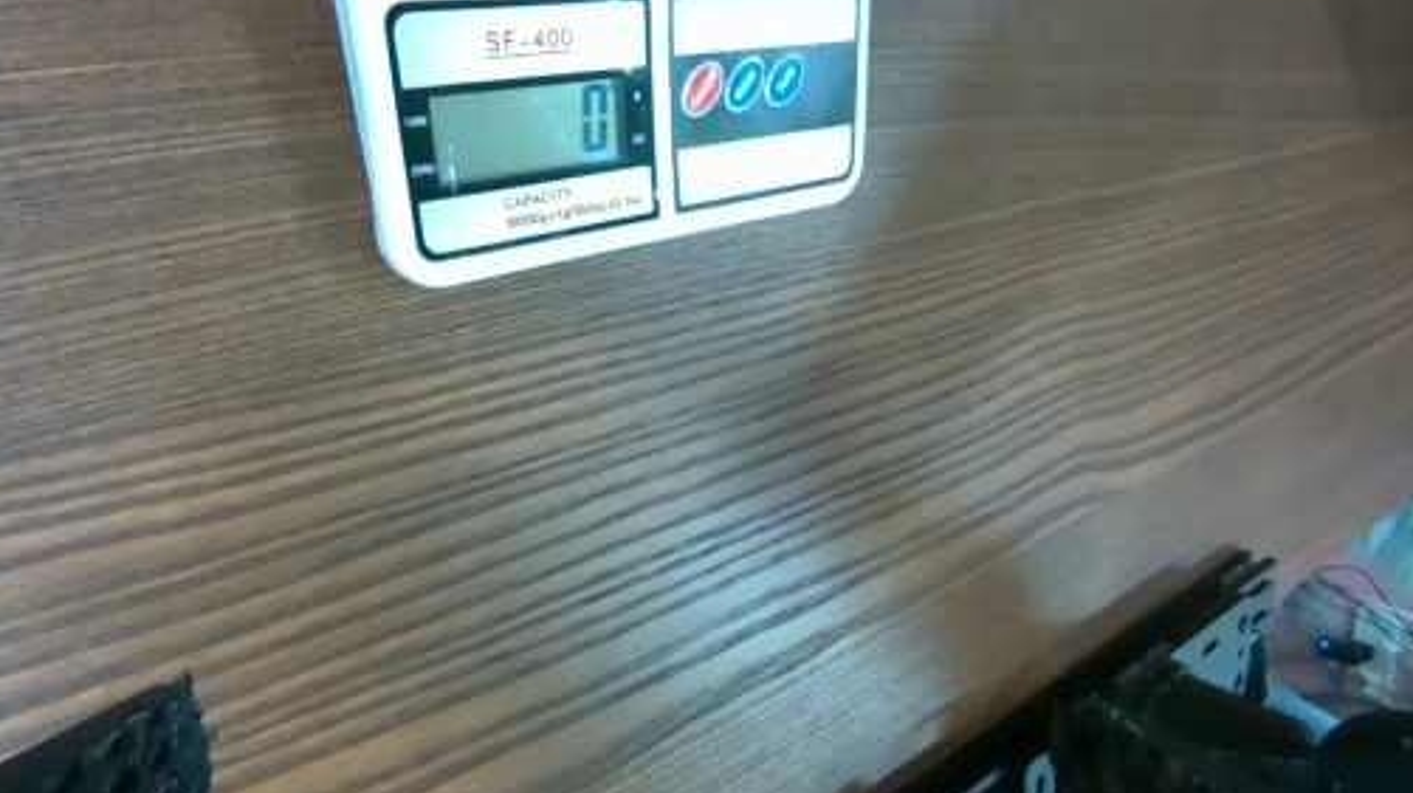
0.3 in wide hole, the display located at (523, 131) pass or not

nope

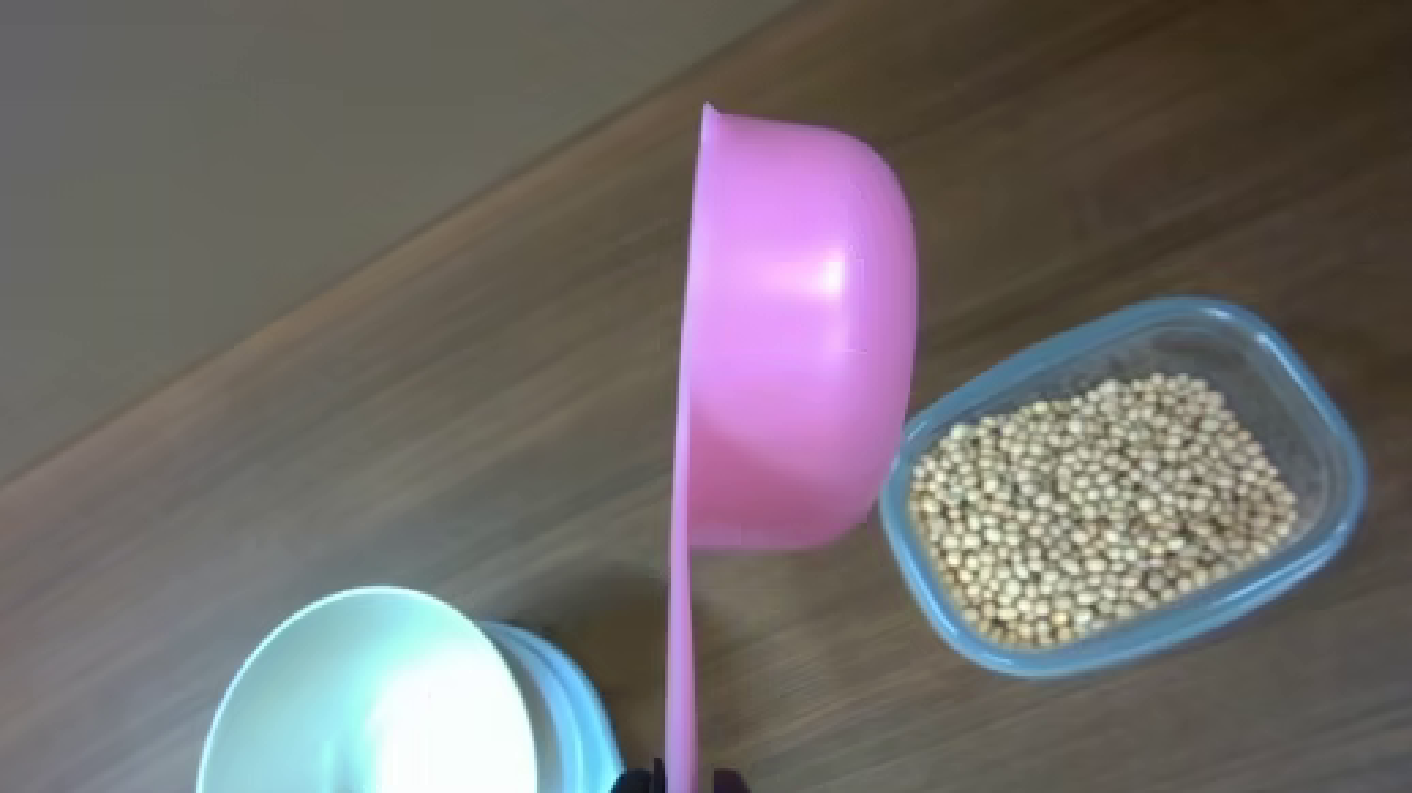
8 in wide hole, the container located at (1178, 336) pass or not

yep

